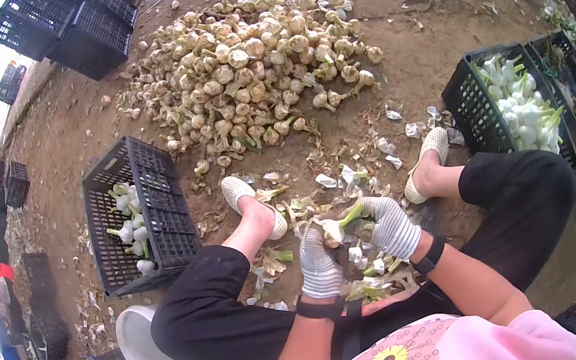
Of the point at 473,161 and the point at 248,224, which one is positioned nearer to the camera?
the point at 473,161

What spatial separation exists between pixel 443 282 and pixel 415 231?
9.2 cm

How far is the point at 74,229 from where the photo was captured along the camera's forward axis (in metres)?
0.96

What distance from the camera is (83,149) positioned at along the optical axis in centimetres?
102.7

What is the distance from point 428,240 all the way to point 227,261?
36.3 centimetres

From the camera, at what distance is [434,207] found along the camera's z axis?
2.056 feet

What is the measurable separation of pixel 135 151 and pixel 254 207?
40.0 cm

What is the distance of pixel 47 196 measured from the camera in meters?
1.10

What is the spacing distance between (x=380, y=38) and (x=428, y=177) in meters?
0.55

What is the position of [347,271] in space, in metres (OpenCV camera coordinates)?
(0.167, 0.248, 0.636)

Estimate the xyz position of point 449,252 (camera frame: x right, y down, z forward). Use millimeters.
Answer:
(236, 101, 293)

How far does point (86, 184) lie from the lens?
0.66m

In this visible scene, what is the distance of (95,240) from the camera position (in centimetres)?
60.0

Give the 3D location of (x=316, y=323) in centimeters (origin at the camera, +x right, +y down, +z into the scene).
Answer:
(4.4, 20.7, 31.4)

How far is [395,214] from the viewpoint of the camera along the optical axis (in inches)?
12.83

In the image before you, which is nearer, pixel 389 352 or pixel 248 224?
pixel 389 352

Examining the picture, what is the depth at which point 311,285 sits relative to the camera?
33.7 cm

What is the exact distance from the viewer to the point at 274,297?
0.67m

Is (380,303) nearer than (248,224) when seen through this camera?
Yes

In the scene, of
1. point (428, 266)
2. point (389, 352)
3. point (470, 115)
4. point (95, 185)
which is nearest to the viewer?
point (389, 352)

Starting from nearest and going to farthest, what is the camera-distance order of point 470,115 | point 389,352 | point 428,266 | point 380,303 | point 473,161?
point 389,352 < point 428,266 < point 473,161 < point 380,303 < point 470,115

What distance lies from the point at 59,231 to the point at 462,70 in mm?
2011

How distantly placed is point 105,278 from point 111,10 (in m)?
1.40
